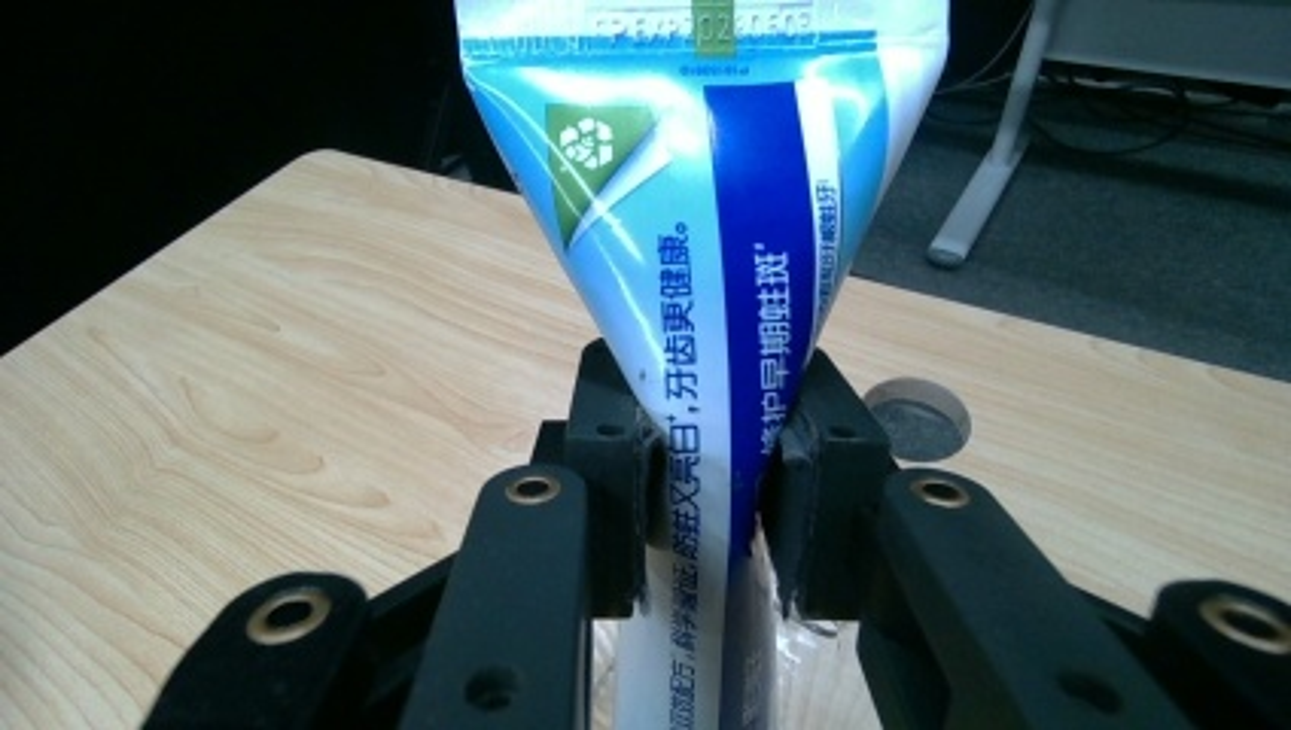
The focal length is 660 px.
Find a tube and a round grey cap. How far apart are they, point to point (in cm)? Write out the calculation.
Tube: pixel (717, 305), depth ≈ 7.3 cm
Round grey cap: pixel (918, 418), depth ≈ 31.5 cm
Difference in the image plane ≈ 12.7 cm
Depth difference = 31.5 - 7.3 = 24.2 cm
Total distance = sqrt(difference in the image plane^2 + depth difference^2) = sqrt(12.7^2 + 24.2^2) = 27.3 cm
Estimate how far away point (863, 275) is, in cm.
127.9
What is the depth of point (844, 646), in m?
0.250
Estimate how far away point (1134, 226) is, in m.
1.250
